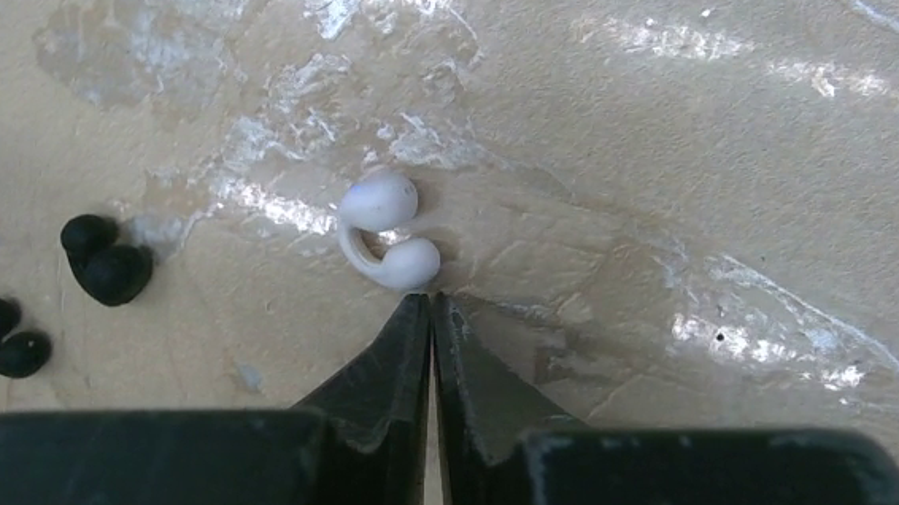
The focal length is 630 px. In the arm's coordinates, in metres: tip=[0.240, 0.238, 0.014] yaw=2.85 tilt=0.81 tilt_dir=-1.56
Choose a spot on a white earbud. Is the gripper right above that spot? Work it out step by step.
White earbud: pixel (380, 204)
Spot straight below the gripper: (435, 305)
Gap right in the picture ~ -0.010 m
Gap up in the picture ~ 0.025 m
Picture right, in the arm's axes = (cos(yaw), sin(yaw)) = (cos(2.85), sin(2.85)) = (-0.958, 0.287)
Picture up, in the arm's axes = (-sin(yaw), cos(yaw)) = (-0.287, -0.958)
Move = gap right * picture right + gap up * picture up = -0.010 * (-0.958, 0.287) + 0.025 * (-0.287, -0.958) = (0.002, -0.027) m
New position = tip + move = (0.240, 0.238) + (0.002, -0.027) = (0.242, 0.211) m
Length of the move = sqrt(0.002**2 + (-0.027)**2) = 0.027 m
Lined up (within 0.02 m)? 0.027 >= 0.02, so no
